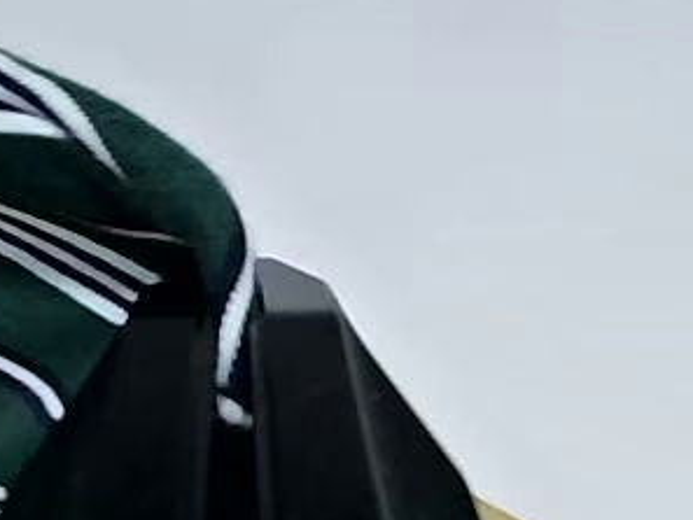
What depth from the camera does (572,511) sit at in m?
0.553

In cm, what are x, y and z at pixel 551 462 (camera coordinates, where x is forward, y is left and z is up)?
(54.3, -14.4, -14.3)

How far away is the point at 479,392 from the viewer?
0.540 meters

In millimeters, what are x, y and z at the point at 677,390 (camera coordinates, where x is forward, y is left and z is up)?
(496, -211, -82)

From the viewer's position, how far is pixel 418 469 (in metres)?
0.068

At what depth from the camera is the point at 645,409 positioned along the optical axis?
0.507 meters

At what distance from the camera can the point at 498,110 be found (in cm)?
46.5

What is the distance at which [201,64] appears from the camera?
1.674ft

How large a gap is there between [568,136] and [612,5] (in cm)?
8.0

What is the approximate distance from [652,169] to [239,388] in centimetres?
43.3

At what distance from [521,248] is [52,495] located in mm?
454

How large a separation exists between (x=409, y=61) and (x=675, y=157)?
16.9 cm

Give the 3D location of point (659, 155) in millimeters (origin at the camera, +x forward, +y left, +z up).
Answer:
(446, -185, 64)

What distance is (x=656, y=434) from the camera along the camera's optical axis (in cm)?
51.2

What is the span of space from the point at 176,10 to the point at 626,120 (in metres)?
0.312

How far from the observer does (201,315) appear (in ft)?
0.249

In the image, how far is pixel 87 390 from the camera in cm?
6.9
